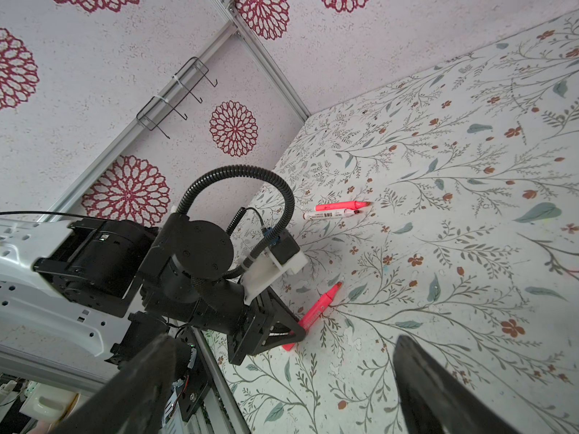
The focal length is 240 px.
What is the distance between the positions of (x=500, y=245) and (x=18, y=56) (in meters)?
0.94

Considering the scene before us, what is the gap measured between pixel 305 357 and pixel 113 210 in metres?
0.62

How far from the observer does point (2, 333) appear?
547 mm

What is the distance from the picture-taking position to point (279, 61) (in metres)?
0.82

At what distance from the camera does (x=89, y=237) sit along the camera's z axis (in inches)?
9.33

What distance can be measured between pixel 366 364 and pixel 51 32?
0.89 meters

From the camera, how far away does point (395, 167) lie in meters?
0.42

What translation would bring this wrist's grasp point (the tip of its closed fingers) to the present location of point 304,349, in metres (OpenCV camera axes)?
(0.023, 0.122, 0.242)

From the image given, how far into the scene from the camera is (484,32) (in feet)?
1.53

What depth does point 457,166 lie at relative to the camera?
0.34m

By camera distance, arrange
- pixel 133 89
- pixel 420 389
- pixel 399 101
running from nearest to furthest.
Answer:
1. pixel 420 389
2. pixel 399 101
3. pixel 133 89

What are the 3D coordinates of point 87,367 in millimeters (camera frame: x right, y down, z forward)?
(-540, 376, 642)

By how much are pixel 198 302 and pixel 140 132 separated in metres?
0.59

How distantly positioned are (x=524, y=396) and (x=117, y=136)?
2.686ft

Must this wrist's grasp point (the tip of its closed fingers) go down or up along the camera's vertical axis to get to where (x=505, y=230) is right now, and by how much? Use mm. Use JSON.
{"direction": "up", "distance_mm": 35}

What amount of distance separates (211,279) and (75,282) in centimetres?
12.3

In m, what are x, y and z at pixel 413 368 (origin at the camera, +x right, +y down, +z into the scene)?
(0.041, 0.047, 0.083)

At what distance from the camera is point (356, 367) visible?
278 millimetres

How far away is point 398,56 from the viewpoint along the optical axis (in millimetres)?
594

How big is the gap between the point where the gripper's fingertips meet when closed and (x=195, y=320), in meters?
0.21

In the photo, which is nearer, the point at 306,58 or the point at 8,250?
the point at 8,250

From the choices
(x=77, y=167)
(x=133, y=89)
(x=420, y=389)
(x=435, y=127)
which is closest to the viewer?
(x=420, y=389)

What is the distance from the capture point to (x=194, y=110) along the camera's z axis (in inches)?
28.83

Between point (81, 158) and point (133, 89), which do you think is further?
point (133, 89)

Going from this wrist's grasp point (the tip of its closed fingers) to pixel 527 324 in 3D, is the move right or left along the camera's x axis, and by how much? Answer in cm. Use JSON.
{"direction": "right", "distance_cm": 20.1}

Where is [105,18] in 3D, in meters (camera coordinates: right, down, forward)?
(-0.469, -0.473, 0.595)
